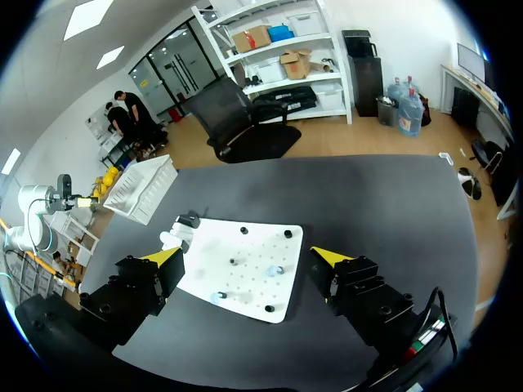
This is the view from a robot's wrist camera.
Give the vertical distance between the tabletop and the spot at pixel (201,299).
0 millimetres
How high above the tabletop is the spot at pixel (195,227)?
17 millimetres
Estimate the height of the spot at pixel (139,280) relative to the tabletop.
216 millimetres
